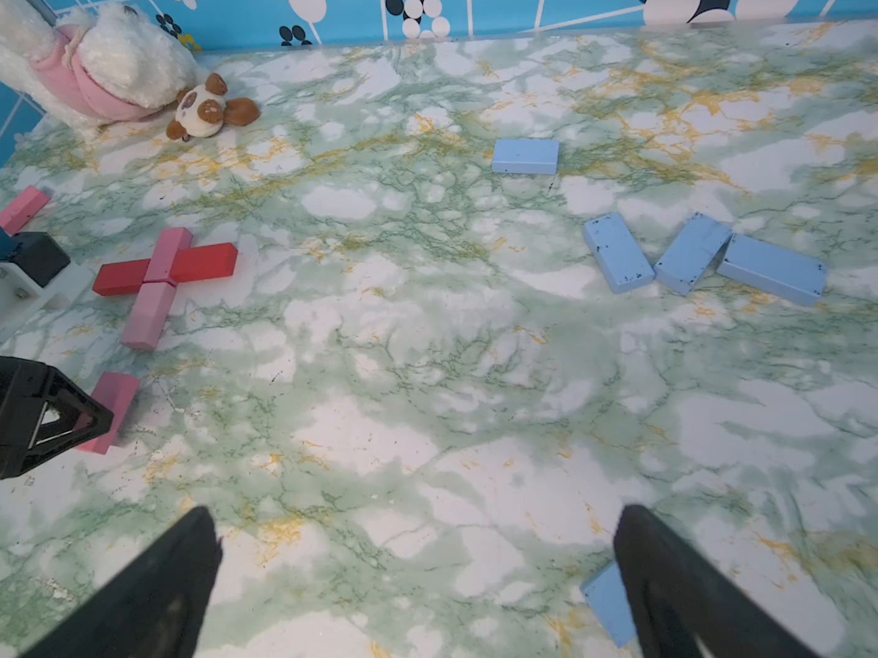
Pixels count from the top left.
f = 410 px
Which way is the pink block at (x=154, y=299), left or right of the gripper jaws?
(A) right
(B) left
(B) left
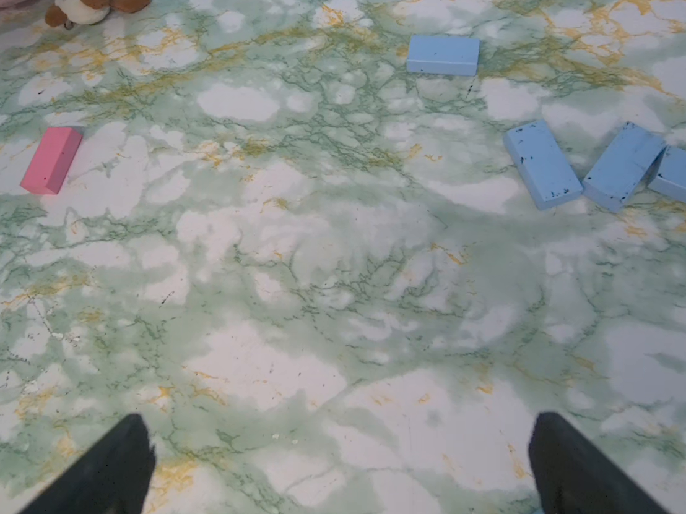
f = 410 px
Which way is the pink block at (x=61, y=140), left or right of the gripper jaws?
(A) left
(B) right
(A) left
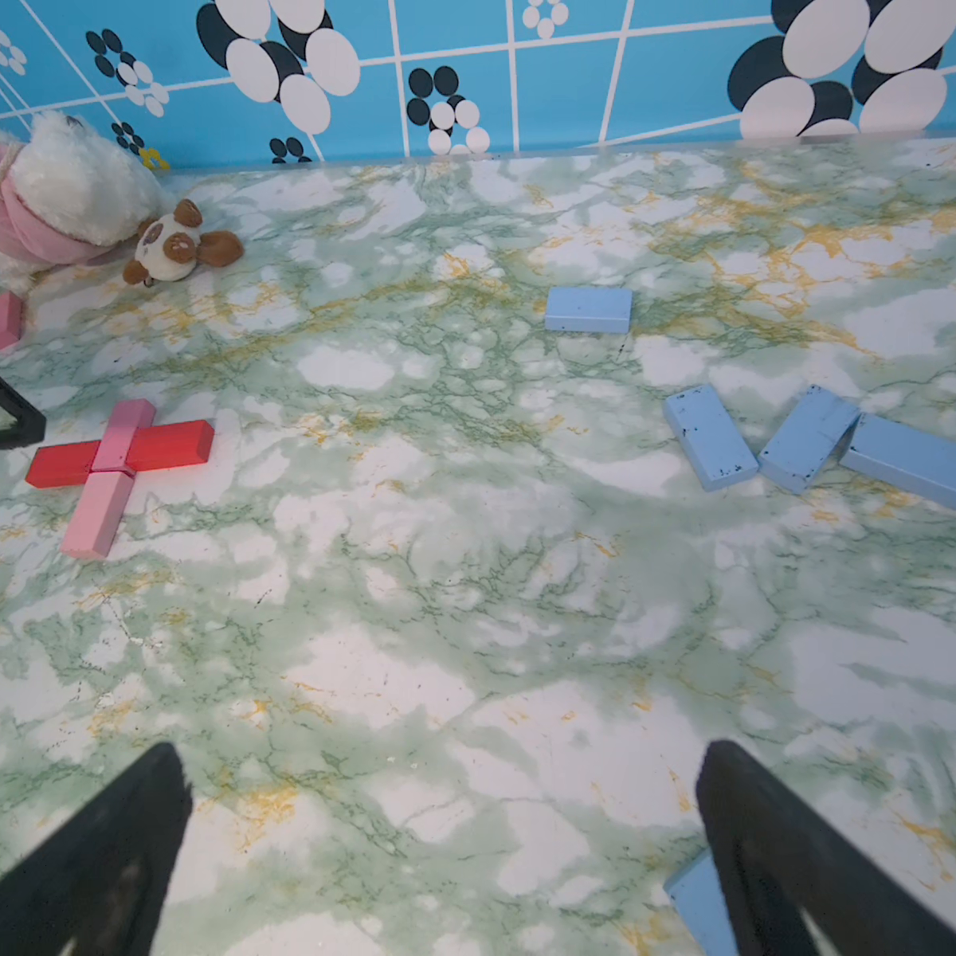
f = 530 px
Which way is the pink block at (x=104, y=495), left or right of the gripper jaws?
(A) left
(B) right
(A) left
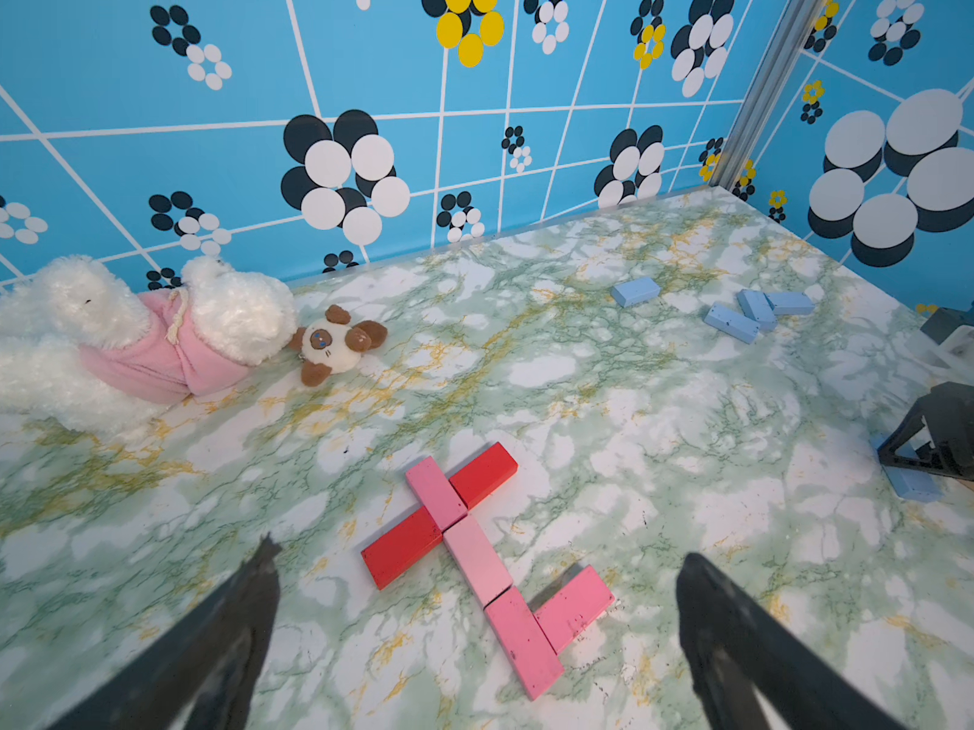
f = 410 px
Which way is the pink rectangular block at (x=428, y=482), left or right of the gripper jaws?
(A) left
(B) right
(A) left
